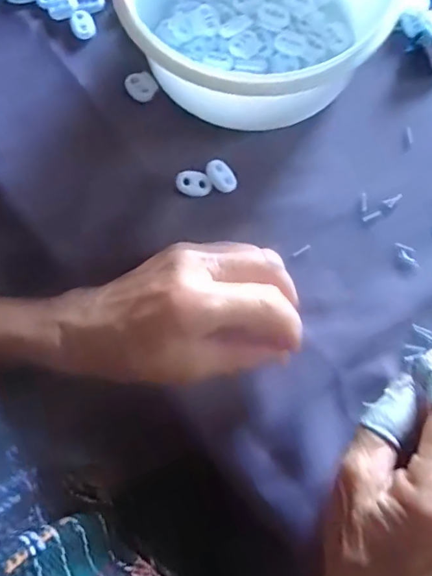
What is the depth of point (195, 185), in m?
0.30
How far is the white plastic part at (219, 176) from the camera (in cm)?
30.9
